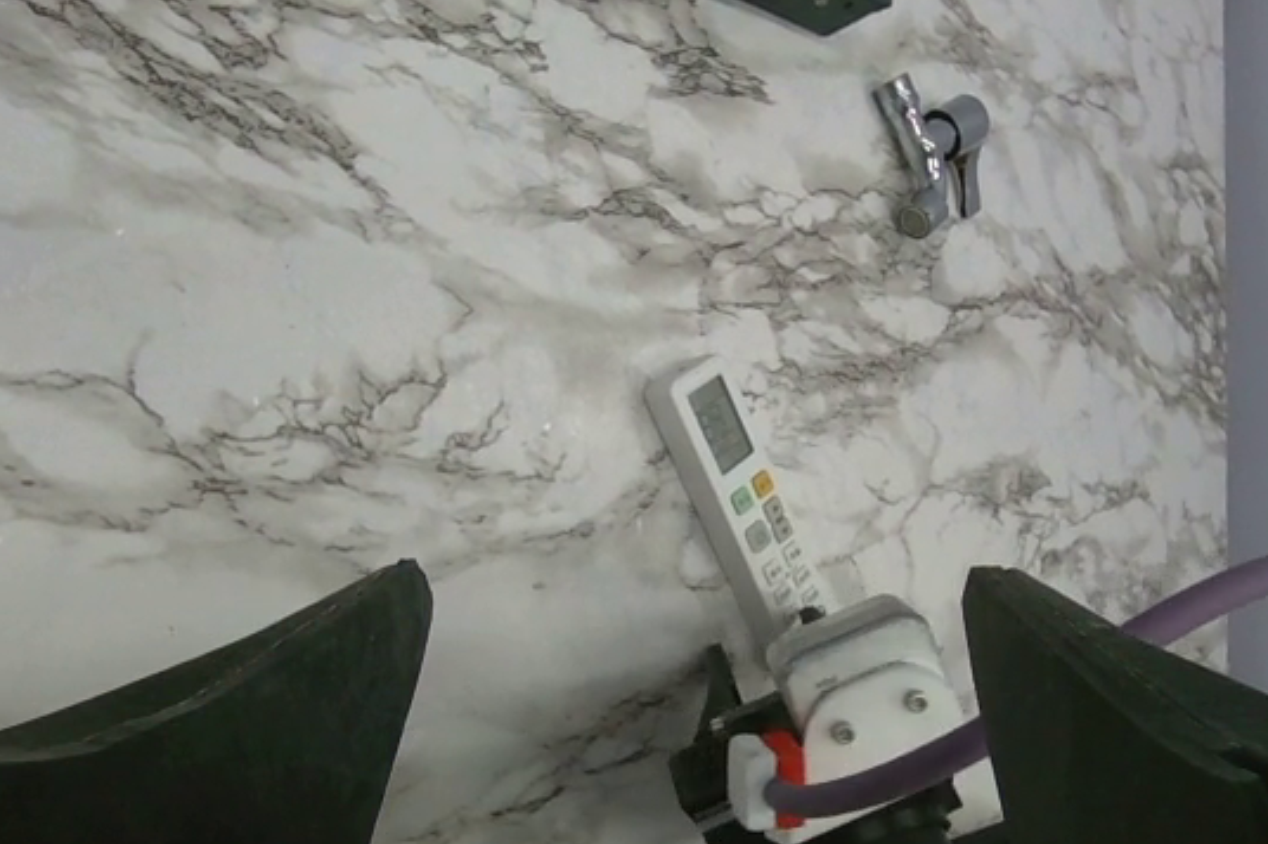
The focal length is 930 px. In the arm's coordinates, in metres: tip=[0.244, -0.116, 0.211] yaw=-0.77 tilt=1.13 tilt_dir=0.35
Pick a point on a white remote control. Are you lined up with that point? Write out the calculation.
White remote control: at (696, 405)
Where the gripper would land if it went straight down: (306, 570)
Gap right in the picture ≈ 0.143 m
Gap up in the picture ≈ 0.065 m
Picture right, in the arm's axes = (cos(yaw), sin(yaw)) = (cos(-0.77), sin(-0.77)) = (0.718, -0.696)
Picture up, in the arm's axes = (-sin(yaw), cos(yaw)) = (0.696, 0.718)
Move = gap right · picture right + gap up · picture up = 0.143 · (0.718, -0.696) + 0.065 · (0.696, 0.718) = (0.148, -0.053) m
Goal = tip + move = (0.244, -0.116) + (0.148, -0.053) = (0.392, -0.169) m
Distance to move = √(0.148² + (-0.053)²) = 0.157 m
Lined up (within 0.02 m)? 0.157 ≥ 0.02, so no
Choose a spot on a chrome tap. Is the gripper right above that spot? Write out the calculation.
Chrome tap: at (942, 138)
Where the gripper would land if it went straight down: (306, 570)
Gap right in the picture ≈ 0.306 m
Gap up in the picture ≈ 0.224 m
Picture right, in the arm's axes = (cos(yaw), sin(yaw)) = (cos(-0.77), sin(-0.77)) = (0.718, -0.696)
Picture up, in the arm's axes = (-sin(yaw), cos(yaw)) = (0.696, 0.718)
Move = gap right · picture right + gap up · picture up = 0.306 · (0.718, -0.696) + 0.224 · (0.696, 0.718) = (0.376, -0.052) m
Goal = tip + move = (0.244, -0.116) + (0.376, -0.052) = (0.620, -0.168) m
Distance to move = √(0.376² + (-0.052)²) = 0.380 m
Lined up (within 0.02 m)? 0.380 ≥ 0.02, so no
